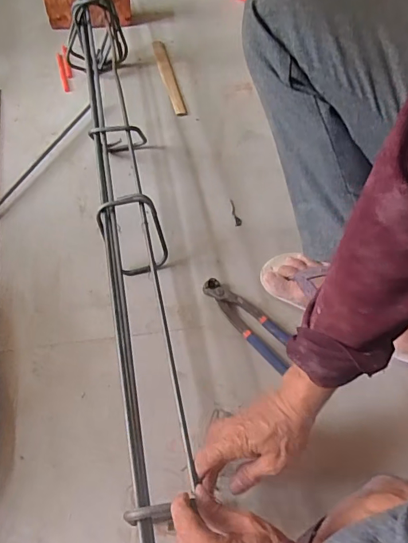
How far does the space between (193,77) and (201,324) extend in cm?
55.6

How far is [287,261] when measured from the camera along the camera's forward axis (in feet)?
2.274

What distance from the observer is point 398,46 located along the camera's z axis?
421 millimetres

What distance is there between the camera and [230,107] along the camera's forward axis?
0.877 m

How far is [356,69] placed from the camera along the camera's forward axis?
429mm

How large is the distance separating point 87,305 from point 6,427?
0.208m

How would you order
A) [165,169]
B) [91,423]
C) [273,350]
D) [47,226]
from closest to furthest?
[91,423]
[273,350]
[47,226]
[165,169]

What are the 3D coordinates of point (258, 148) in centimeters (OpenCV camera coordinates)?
(9.4, -22.9, 82.4)

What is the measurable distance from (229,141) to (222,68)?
211mm

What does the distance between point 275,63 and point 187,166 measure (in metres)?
0.350

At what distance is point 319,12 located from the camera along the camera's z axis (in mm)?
424

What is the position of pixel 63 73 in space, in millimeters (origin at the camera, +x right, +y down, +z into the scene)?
(-302, -417, 883)

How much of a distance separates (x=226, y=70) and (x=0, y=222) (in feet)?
1.843

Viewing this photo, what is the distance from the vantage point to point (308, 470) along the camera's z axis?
55.5cm

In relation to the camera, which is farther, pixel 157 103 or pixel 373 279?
pixel 157 103

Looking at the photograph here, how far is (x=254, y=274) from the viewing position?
702 millimetres

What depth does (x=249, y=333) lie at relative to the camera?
2.088 ft

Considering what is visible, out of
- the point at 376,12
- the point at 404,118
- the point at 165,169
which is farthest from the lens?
the point at 165,169

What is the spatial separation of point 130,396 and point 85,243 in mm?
308

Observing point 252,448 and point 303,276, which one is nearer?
point 252,448

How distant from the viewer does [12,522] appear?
1.635 feet

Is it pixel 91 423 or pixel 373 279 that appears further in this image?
pixel 91 423

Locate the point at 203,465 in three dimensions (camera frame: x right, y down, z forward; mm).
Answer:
(-4, 204, 446)
